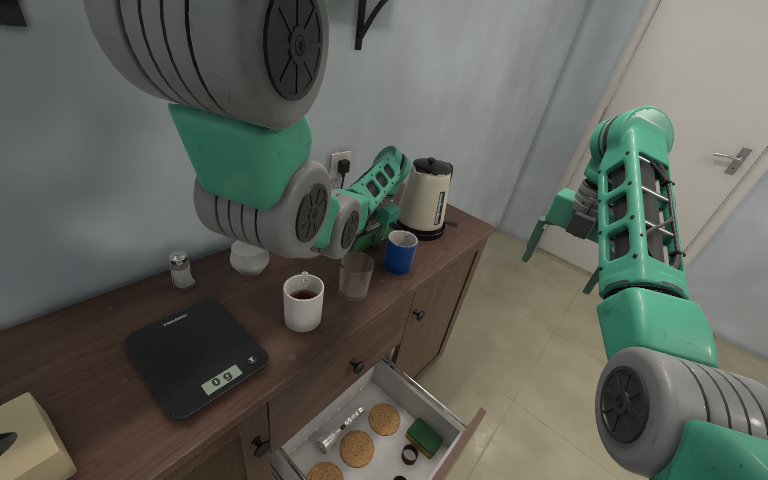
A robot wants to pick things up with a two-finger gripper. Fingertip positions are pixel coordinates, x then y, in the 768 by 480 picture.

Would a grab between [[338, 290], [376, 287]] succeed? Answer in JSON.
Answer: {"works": false, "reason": "slips"}

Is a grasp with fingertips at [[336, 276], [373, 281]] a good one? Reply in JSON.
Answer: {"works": true}

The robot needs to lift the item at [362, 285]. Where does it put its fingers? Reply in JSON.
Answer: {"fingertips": [[337, 280], [374, 280]]}

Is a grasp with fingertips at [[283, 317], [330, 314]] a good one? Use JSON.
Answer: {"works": false, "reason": "slips"}

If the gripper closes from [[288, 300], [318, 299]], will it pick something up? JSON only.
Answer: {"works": false, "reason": "too_narrow"}

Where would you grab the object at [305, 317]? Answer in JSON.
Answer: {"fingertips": [[280, 312], [324, 311]]}

